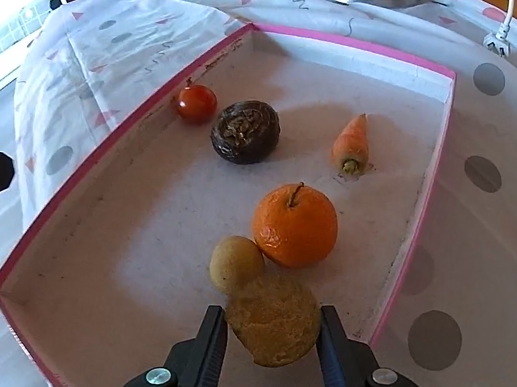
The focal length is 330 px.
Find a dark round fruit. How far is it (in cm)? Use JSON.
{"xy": [246, 130], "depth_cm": 18.5}
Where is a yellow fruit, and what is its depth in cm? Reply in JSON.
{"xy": [238, 261], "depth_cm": 14.3}
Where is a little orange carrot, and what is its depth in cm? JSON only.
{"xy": [349, 153], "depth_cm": 17.3}
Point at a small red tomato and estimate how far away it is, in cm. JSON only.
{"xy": [196, 101], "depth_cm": 21.0}
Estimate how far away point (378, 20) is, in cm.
27.0
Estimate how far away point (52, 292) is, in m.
0.167
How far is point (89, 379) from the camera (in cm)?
13.9
